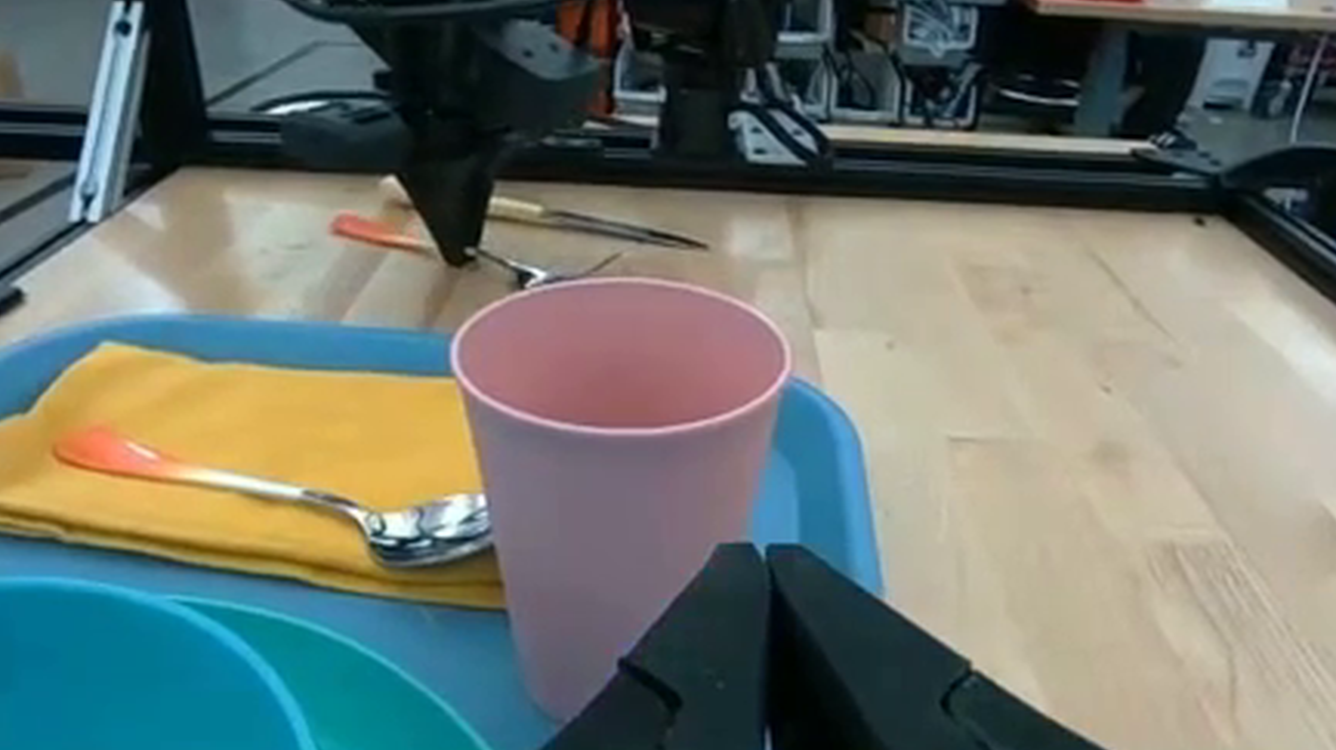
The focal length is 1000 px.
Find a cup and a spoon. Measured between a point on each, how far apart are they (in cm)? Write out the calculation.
Cup: pixel (624, 375), depth: about 27.0 cm
Spoon: pixel (424, 535), depth: about 31.9 cm
Offset in the image plane: about 8.2 cm
Depth offset = 31.9 - 27.0 = 4.9 cm
Straight-line distance = sqrt(offset in the image plane^2 + depth offset^2) = sqrt(8.2^2 + 4.9^2) = 9.6 cm
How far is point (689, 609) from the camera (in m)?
0.09
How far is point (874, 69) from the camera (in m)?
2.09
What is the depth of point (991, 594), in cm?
32.5
